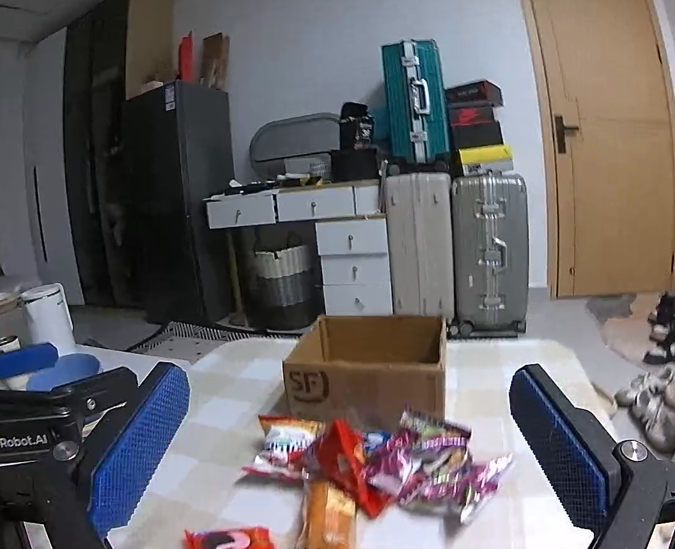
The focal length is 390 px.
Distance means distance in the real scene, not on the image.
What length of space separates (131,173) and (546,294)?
9.176ft

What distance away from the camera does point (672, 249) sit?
1.936 m

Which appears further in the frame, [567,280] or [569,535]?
[567,280]

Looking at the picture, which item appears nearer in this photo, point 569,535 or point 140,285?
point 569,535

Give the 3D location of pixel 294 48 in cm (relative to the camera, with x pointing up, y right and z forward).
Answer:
(149.4, -29.4, 229.8)

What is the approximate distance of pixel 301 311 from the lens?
2221mm

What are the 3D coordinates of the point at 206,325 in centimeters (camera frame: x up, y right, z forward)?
(-31.1, -79.6, 228.1)

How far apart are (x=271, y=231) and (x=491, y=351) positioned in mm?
1760

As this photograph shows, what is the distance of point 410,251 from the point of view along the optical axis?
76.54 inches

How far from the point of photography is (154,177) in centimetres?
217.8

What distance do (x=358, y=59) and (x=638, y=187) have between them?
78.84 inches

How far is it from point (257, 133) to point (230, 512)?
2400mm

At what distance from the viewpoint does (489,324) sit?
6.270 feet

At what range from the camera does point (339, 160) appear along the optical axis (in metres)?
1.992

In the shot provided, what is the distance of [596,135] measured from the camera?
194.9 centimetres

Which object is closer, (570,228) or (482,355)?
(482,355)

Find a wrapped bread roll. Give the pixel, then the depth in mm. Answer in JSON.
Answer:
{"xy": [328, 526], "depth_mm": 326}

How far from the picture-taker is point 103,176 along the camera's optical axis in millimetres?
2383
